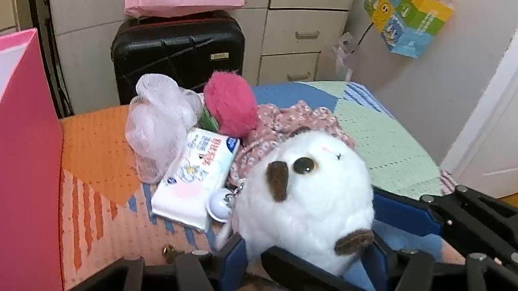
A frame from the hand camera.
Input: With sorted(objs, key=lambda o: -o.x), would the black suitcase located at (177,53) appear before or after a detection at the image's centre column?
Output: after
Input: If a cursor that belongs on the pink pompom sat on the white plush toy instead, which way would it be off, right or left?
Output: right
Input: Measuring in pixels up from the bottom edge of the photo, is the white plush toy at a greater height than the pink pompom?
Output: no
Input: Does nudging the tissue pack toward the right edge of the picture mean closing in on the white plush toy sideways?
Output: yes
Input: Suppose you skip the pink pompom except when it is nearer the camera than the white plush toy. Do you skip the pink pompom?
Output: yes
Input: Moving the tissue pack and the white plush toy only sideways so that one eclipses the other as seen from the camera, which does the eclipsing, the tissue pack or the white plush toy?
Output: the white plush toy
